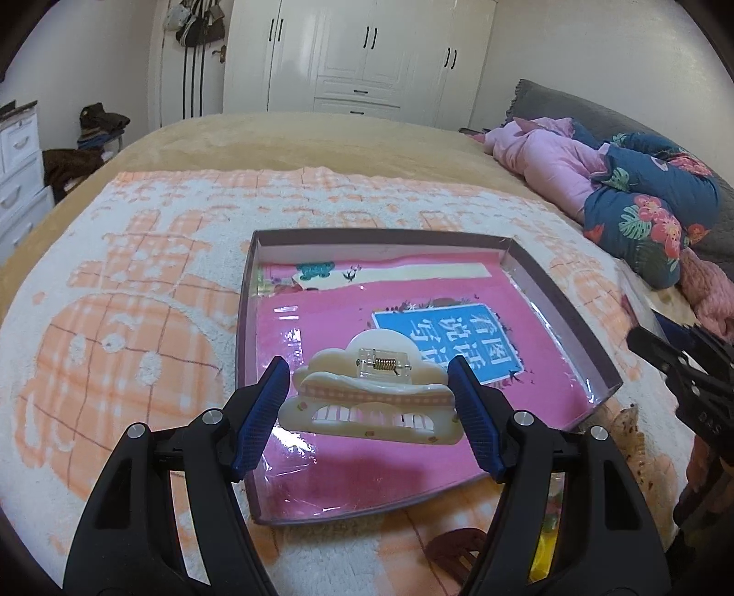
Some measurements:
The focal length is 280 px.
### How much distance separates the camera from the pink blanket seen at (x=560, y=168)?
~651 millimetres.

